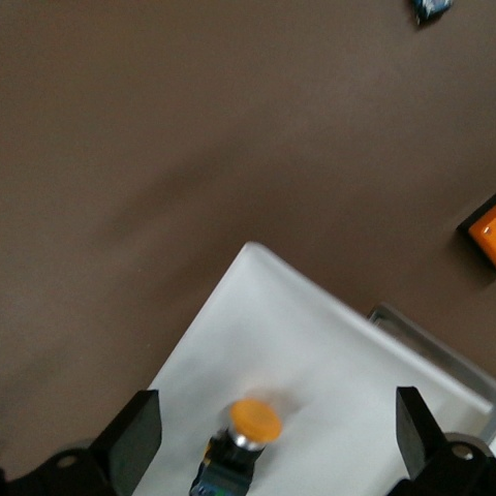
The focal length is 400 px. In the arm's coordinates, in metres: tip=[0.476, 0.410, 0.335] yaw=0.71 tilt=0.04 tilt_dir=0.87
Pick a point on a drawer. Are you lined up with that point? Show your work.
Drawer: pixel (282, 331)
Going straight down, the gripper lands at: (281, 316)
Gap right in the picture ≈ 0.001 m
Gap up in the picture ≈ -0.011 m
Picture right, in the arm's axes = (cos(yaw), sin(yaw)) = (cos(0.71), sin(0.71)) = (0.758, 0.652)
Picture up, in the arm's axes = (-sin(yaw), cos(yaw)) = (-0.652, 0.758)
Move = gap right * picture right + gap up * picture up = 0.001 * (0.758, 0.652) + (-0.011) * (-0.652, 0.758) = (0.008, -0.008) m
New position = tip + move = (0.476, 0.410) + (0.008, -0.008) = (0.484, 0.402) m
Distance to move = sqrt(0.008^2 + (-0.008)^2) = 0.011 m
Lined up (within 0.02 m)? 0.011 < 0.02, so yes
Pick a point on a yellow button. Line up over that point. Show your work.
Yellow button: pixel (249, 433)
Going straight down, the gripper lands at: (281, 316)
Gap right in the picture ≈ -0.025 m
Gap up in the picture ≈ -0.087 m
Picture right, in the arm's axes = (cos(yaw), sin(yaw)) = (cos(0.71), sin(0.71)) = (0.758, 0.652)
Picture up, in the arm's axes = (-sin(yaw), cos(yaw)) = (-0.652, 0.758)
Move = gap right * picture right + gap up * picture up = -0.025 * (0.758, 0.652) + (-0.087) * (-0.652, 0.758) = (0.038, -0.082) m
New position = tip + move = (0.476, 0.410) + (0.038, -0.082) = (0.514, 0.328) m
Distance to move = sqrt(0.038^2 + (-0.082)^2) = 0.090 m
Already lined up (within 0.02 m)? 0.090 >= 0.02, so no
